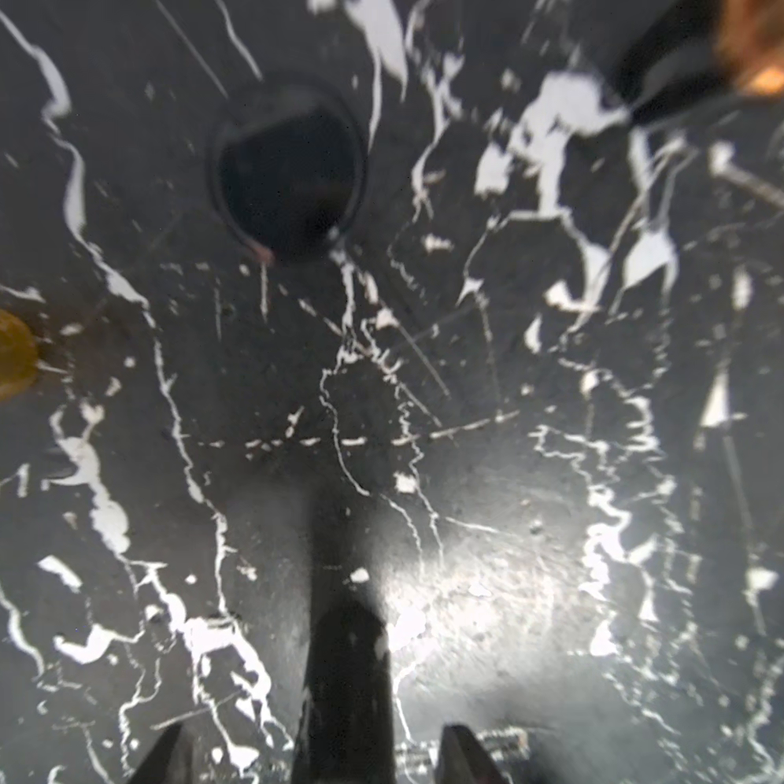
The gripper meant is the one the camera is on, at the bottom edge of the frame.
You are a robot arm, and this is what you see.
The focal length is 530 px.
Input: Estimate how far the black lipstick cap at <345, 757> sits to the left or right of the gripper tips.
Output: 0.4 centimeters to the right
